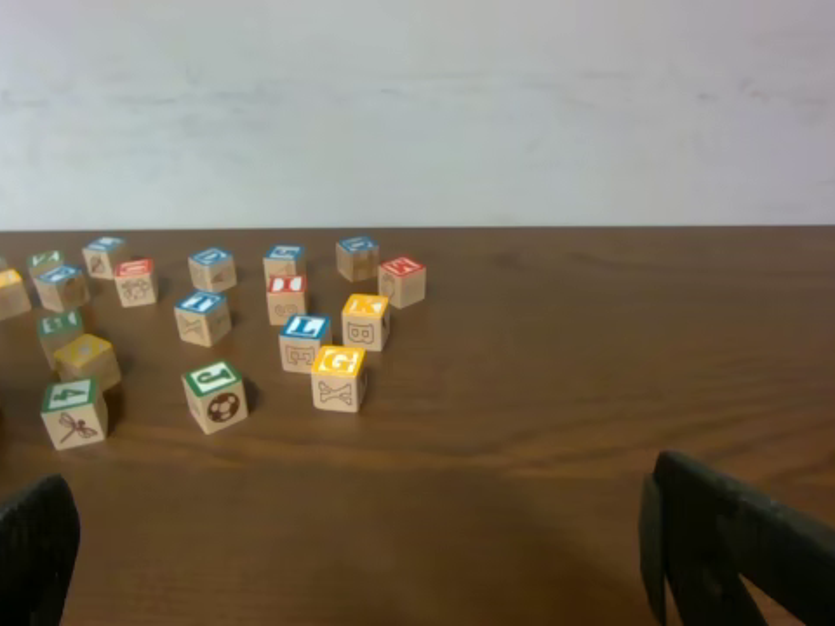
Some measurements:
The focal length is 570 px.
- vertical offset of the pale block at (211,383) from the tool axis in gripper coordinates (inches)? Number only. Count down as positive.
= 4.4
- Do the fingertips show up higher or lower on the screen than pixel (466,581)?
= higher
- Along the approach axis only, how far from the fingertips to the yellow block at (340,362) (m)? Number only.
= 0.239
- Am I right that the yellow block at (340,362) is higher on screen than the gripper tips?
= yes
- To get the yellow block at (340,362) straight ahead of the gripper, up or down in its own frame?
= down
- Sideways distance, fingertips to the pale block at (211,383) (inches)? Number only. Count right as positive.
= -3.3
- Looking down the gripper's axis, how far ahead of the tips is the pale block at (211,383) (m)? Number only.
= 0.223
